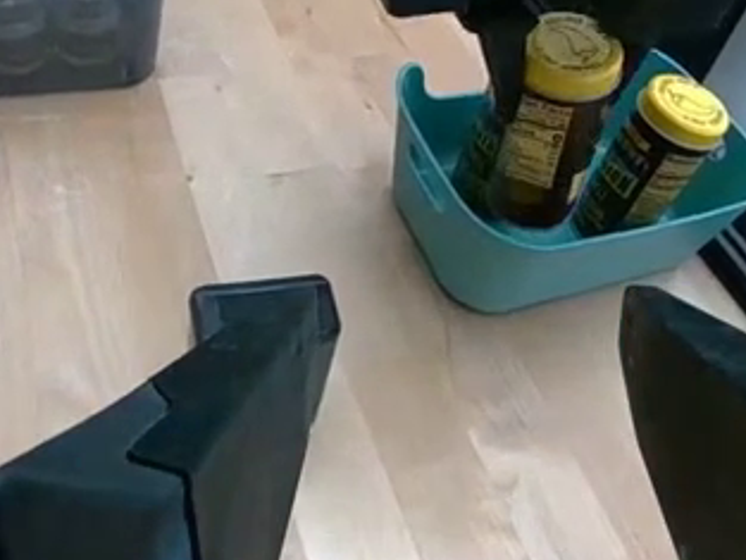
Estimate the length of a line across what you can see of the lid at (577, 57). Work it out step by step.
Physical span ≈ 4.7 cm
Edge pixels: (525, 57), (623, 57)
Apparent span = 623 - 525 = 98 px
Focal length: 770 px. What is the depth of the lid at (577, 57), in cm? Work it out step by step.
Distance from the camera = focal length * physical span / apparent span = 770 * 4.7 / 98 = 36.9 cm
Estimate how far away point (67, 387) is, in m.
0.351
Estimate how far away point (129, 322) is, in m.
0.381
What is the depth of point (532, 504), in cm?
35.8
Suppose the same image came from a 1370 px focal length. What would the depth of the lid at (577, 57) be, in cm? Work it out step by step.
Distance from the camera = focal length * physical span / apparent span = 1370 * 4.7 / 98 = 65.7 cm
